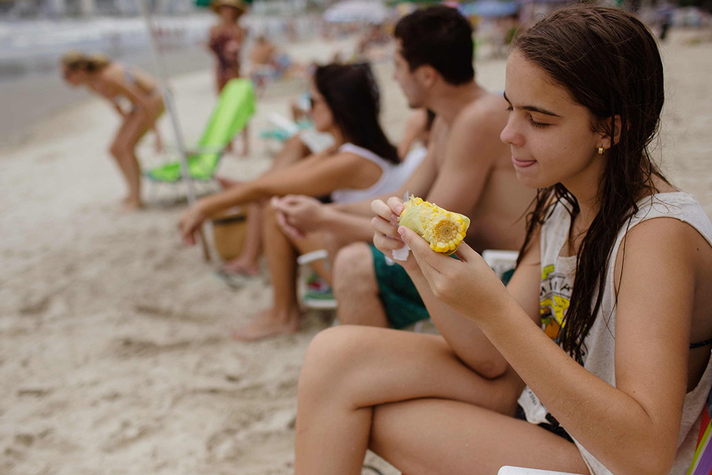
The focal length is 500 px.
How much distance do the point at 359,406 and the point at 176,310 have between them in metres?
2.54

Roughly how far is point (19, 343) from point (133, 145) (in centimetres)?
343

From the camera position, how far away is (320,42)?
1683 inches

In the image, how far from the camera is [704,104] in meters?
6.05

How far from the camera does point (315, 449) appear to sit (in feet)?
4.46

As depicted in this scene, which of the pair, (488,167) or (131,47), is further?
(131,47)

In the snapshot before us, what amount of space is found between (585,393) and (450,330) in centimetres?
50

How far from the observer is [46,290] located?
397 centimetres

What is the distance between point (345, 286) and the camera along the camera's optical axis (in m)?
2.14

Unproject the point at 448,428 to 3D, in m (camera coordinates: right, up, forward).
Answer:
(0.25, -0.51, 1.31)

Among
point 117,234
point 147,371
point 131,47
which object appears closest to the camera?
point 147,371

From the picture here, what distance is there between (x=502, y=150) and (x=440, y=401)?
116 centimetres

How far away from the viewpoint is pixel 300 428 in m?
1.41

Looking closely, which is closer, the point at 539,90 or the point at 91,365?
the point at 539,90

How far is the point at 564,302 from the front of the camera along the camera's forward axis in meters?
1.33

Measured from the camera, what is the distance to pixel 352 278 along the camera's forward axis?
212 cm

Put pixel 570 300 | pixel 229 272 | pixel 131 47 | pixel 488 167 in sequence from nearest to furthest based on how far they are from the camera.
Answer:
pixel 570 300, pixel 488 167, pixel 229 272, pixel 131 47

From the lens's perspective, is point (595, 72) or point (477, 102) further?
point (477, 102)

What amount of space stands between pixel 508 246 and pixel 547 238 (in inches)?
34.1

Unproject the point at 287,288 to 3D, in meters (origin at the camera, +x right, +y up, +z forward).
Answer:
(-0.43, -0.33, 3.17)

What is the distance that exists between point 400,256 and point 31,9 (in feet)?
205

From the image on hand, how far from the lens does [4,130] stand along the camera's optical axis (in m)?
11.7

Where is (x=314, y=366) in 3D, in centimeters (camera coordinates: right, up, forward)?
(-12, -37, 142)
